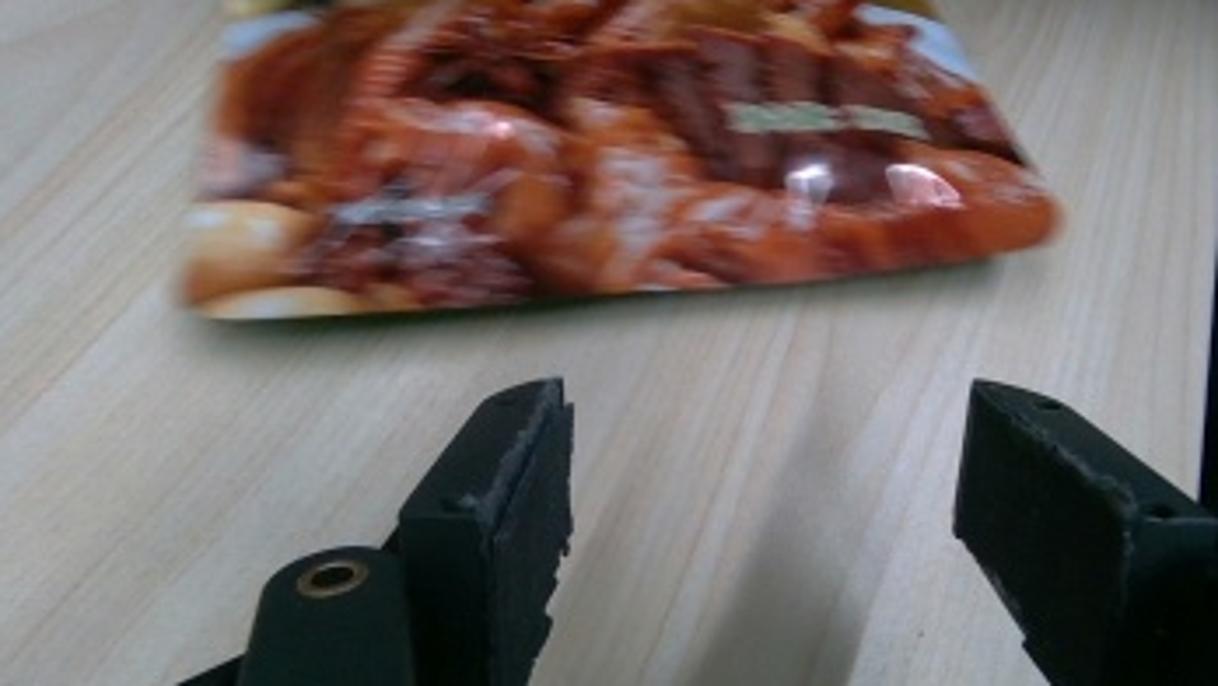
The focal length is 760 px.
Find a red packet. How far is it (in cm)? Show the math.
Position in the image: (624, 141)
Opposite edges: (208, 140), (1013, 140)
Span in the image = 1013 - 208 = 805 px
Actual span ≈ 16.3 cm
Distance from the camera = focal length · actual span / span in the image = 760 · 16.3 / 805 = 15.4 cm
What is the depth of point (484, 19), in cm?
16.1
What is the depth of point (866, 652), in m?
0.12
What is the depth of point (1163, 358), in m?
0.16
